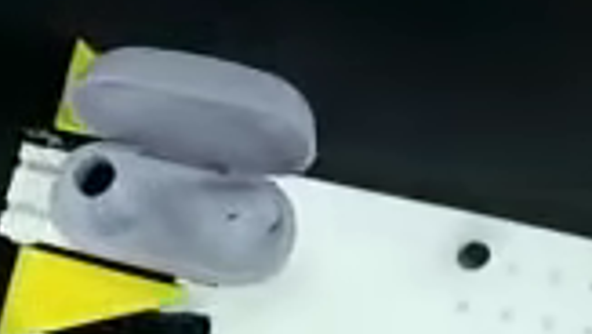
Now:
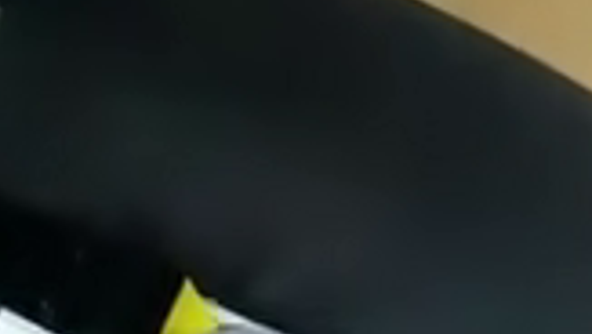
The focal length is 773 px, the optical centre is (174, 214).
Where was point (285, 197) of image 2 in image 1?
[246, 48]
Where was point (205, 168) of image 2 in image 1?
[168, 40]
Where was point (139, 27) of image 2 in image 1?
out of view
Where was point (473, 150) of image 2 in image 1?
out of view
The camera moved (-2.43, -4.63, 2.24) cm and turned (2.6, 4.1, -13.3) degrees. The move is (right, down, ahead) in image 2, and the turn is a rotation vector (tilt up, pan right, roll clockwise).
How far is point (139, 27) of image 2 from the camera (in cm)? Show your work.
Same point in image 1: out of view, so can't triangulate
Depth by eye ≈ 35.1 cm
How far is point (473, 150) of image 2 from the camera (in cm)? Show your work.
Same point in image 1: out of view, so can't triangulate
Depth by eye ≈ 33.8 cm
